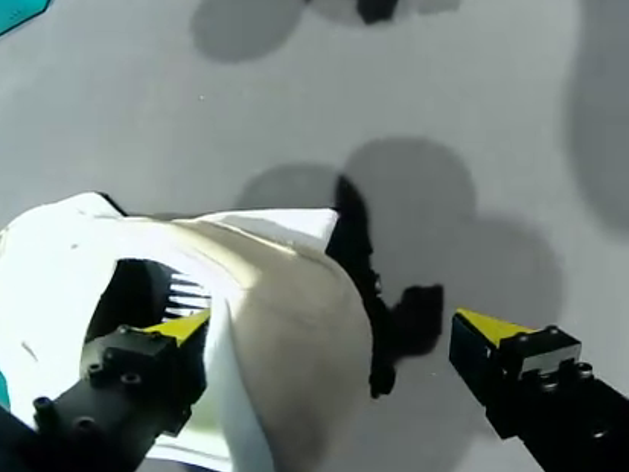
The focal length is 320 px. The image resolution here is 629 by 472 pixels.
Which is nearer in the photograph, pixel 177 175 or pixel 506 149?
pixel 506 149

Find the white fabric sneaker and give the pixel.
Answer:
(274, 294)

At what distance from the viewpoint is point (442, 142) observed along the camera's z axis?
0.497ft

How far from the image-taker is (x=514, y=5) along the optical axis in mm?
136

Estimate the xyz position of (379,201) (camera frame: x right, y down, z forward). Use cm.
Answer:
(3.3, -1.7, 15.8)

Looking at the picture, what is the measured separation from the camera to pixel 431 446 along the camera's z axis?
0.541 feet

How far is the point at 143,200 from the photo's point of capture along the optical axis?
17.6 centimetres

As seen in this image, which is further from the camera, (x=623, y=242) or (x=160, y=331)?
(x=623, y=242)

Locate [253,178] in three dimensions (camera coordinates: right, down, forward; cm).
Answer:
(-3.2, -2.9, 16.6)

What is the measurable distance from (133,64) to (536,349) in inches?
9.96

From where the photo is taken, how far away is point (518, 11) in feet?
0.45

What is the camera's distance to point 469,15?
142 mm

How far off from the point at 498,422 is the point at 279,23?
208 mm

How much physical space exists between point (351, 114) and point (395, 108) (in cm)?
2.3

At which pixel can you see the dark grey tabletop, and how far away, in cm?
[485,110], 14.6 cm

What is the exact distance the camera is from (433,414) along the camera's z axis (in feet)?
0.54

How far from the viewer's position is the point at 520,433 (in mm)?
54

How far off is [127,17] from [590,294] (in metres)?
0.38

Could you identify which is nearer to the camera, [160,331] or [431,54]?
[160,331]
